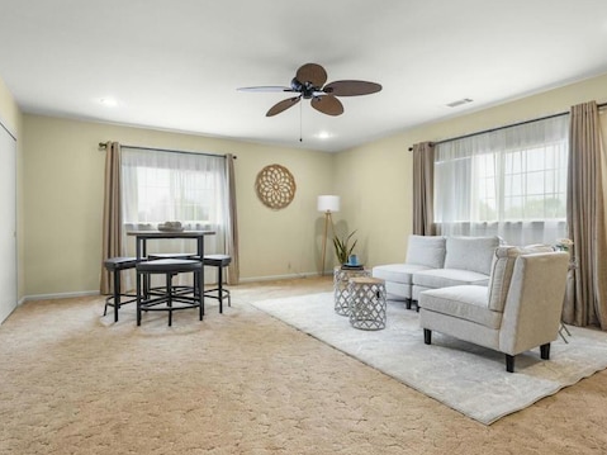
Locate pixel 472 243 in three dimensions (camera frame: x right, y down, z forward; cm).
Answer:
(198, 19, 426)

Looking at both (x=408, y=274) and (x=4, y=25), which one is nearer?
(x=4, y=25)

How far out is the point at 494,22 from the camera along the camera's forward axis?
8.64 ft

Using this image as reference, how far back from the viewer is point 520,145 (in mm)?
4227

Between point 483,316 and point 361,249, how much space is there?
3.94 metres

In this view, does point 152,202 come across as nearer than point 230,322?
No

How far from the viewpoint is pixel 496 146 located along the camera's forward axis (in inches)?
175

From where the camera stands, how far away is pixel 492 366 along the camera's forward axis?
2.48 m

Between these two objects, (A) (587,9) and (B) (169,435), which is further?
(A) (587,9)

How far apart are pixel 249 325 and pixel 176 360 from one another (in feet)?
3.33

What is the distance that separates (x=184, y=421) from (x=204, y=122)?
4097mm

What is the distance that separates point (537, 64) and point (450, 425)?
130 inches

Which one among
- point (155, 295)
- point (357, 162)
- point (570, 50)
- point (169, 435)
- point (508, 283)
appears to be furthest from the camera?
point (357, 162)

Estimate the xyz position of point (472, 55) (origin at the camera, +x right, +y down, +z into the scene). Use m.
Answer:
(1.47, -1.51, 3.13)

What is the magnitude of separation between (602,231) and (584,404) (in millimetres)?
2218

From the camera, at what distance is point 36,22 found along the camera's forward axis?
7.85 feet

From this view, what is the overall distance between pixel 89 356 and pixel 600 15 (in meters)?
4.47

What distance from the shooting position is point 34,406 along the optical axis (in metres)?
1.82

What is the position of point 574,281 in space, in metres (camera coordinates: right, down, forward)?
(2.70, 0.54, 3.67)

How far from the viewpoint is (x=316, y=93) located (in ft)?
9.88

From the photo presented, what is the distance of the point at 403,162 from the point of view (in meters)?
5.64

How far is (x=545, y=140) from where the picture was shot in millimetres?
4011

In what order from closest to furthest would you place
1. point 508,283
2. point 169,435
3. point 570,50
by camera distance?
point 169,435
point 508,283
point 570,50
